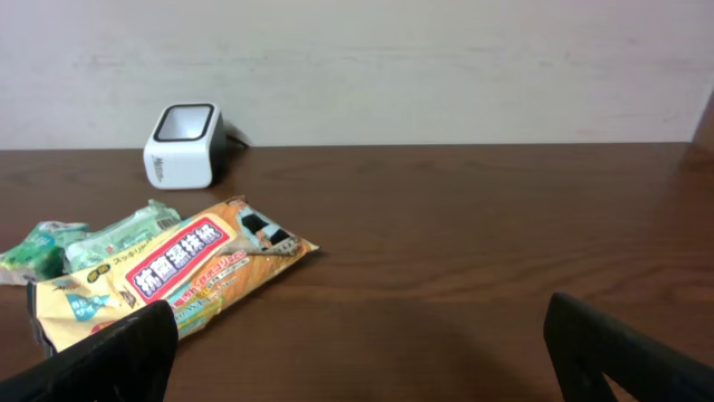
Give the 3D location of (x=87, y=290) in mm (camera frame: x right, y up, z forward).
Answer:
(-212, -73, 286)

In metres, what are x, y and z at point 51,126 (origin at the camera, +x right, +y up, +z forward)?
(-0.513, 0.124, 0.609)

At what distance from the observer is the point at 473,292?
0.322 meters

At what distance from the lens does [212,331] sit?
0.293m

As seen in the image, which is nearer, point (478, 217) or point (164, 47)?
point (478, 217)

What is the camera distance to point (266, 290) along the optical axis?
33.0cm

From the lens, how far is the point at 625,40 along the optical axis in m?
0.524

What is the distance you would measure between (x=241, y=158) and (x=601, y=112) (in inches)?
22.97

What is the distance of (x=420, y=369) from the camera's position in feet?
0.851

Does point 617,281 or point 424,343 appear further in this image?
point 617,281

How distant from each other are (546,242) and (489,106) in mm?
277

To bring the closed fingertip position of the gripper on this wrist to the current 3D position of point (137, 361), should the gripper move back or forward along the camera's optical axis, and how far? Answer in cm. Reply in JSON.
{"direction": "back", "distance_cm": 1.8}

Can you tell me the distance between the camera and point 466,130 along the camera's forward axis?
596 millimetres

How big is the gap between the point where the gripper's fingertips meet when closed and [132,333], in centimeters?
5.1

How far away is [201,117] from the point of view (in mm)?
513

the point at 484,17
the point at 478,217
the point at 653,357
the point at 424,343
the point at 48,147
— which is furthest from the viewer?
the point at 48,147

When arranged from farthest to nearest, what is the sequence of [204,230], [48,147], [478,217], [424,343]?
[48,147]
[478,217]
[204,230]
[424,343]

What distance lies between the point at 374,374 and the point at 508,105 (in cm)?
47.9

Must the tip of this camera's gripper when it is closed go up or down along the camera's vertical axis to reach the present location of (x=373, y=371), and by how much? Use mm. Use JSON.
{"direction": "down", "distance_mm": 88}

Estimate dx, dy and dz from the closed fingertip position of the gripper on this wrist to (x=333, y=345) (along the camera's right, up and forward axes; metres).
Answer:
(-0.016, -0.078, 0.184)

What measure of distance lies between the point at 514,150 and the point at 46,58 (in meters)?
0.746

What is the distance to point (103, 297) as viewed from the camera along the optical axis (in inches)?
11.15

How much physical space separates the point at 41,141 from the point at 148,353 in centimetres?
74.7

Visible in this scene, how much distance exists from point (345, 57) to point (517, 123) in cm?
29.6

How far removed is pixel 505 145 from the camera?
593 millimetres

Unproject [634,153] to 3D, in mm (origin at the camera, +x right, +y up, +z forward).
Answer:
(435, 71, 555)

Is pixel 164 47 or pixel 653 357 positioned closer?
pixel 653 357
